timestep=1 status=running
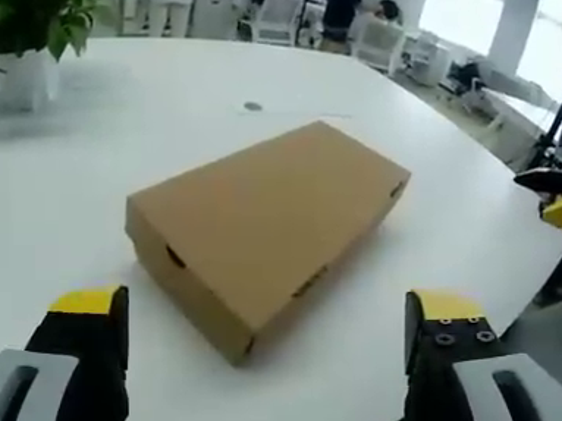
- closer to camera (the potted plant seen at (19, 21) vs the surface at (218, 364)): The surface at (218, 364).
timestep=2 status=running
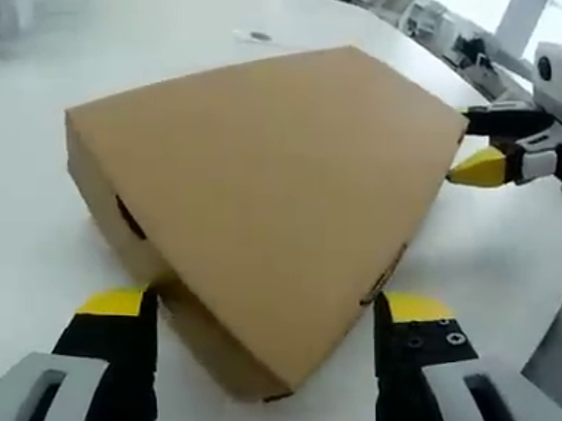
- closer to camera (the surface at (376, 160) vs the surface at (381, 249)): The surface at (381, 249).
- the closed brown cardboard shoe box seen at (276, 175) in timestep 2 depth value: 0.134 m.
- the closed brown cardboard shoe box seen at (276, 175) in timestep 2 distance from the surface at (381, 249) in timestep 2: 0.055 m.
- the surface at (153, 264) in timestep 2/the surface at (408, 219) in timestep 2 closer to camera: The surface at (153, 264) in timestep 2.
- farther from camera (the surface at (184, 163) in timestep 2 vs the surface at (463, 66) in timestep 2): The surface at (463, 66) in timestep 2.
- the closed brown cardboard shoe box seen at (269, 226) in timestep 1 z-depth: 0.258 m.
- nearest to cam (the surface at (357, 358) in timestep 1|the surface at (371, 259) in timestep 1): The surface at (357, 358) in timestep 1.
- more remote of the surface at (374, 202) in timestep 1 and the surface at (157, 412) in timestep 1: The surface at (374, 202) in timestep 1.
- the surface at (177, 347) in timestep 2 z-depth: 0.156 m.
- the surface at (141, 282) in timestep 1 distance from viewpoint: 0.282 m.
